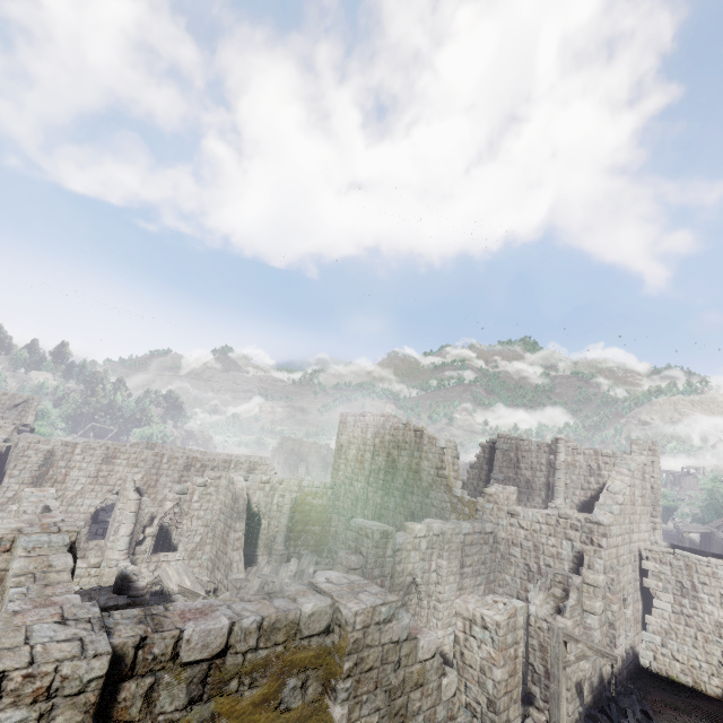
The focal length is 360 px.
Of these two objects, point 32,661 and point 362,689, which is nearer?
point 32,661

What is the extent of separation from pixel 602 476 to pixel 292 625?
26.4 m

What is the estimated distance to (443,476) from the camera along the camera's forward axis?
2327cm

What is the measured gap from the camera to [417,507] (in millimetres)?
24125

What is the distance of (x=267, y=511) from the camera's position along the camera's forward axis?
2588cm

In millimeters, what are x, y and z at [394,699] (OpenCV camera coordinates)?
(641, 6511, 6957)

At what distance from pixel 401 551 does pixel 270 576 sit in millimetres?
9636

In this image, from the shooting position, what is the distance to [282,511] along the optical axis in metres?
26.3

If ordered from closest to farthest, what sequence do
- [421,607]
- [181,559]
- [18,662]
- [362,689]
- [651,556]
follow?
1. [18,662]
2. [362,689]
3. [421,607]
4. [651,556]
5. [181,559]

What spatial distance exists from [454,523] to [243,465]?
18.2 meters

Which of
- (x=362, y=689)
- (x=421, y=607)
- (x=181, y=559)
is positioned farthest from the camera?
(x=181, y=559)

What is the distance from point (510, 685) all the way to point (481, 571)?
9.54 meters

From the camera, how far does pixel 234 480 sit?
23.0 meters

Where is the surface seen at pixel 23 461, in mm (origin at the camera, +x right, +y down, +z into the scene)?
(-18836, 5566, 20125)

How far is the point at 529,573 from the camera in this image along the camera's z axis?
717 inches

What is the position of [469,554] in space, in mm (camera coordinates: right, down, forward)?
(5251, 9374, 17594)

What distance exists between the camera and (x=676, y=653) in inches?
691

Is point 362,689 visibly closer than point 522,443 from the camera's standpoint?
Yes

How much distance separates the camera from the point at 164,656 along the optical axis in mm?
4527

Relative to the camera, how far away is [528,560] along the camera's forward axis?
1839 centimetres

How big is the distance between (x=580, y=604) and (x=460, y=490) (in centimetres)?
964

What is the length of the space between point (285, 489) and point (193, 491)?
21.6 feet

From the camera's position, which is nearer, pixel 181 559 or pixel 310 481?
pixel 181 559
